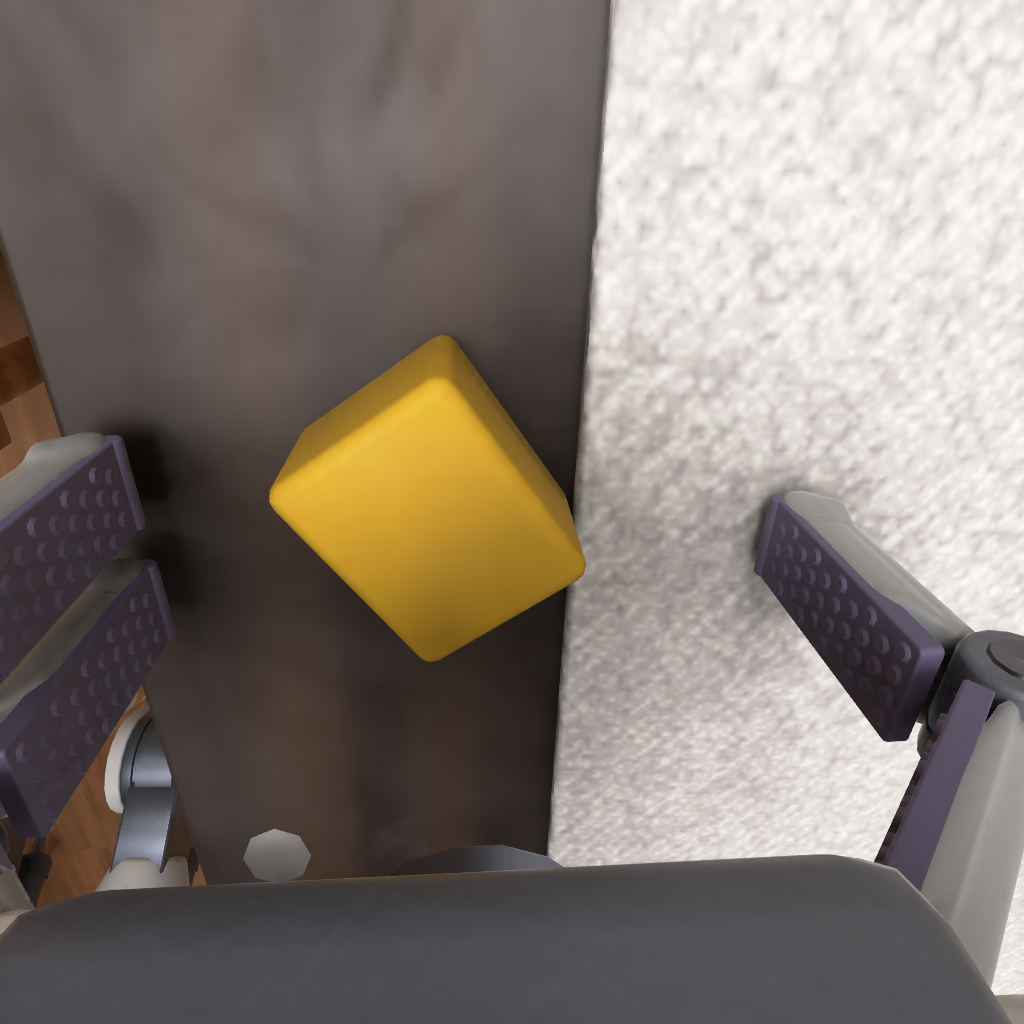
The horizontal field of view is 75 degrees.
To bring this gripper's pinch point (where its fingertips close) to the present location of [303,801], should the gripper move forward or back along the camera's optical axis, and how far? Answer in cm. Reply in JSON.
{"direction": "forward", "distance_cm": 4.8}

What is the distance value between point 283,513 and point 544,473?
0.049 metres

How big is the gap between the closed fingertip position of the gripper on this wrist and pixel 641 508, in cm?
3.6

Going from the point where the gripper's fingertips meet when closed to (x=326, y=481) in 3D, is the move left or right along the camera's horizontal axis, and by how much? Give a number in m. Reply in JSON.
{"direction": "left", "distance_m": 0.020}

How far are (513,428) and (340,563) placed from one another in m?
0.040

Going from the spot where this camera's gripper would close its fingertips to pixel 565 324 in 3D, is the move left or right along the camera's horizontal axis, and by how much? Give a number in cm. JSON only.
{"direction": "right", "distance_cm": 1.9}

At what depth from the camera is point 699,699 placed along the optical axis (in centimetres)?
16.2

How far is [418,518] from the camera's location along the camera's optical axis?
0.350 feet

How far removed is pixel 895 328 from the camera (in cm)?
12.1

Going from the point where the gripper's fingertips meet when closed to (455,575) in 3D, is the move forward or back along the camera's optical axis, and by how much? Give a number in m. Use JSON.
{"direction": "back", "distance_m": 0.020}

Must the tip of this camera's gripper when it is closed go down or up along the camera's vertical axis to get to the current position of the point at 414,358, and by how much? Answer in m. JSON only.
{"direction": "up", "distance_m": 0.031}

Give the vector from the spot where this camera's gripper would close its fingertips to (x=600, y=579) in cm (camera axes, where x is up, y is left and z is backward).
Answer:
(-1.0, -2.8, -1.1)

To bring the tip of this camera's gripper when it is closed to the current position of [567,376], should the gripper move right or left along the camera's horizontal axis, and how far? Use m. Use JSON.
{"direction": "right", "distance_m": 0.020}

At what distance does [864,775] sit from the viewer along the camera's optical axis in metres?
0.180

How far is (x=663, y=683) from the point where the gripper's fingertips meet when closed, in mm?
64

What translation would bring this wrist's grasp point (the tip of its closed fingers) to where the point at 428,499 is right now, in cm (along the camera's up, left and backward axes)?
(0.7, 0.4, 2.7)

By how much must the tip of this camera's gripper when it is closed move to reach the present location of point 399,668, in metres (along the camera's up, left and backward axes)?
(-0.033, 0.018, -0.028)

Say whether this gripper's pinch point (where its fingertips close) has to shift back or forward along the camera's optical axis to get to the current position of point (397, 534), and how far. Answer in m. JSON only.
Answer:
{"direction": "back", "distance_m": 0.025}

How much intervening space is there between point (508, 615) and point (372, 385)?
0.048 meters

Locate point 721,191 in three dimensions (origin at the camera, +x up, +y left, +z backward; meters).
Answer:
(0.052, -0.034, -0.108)
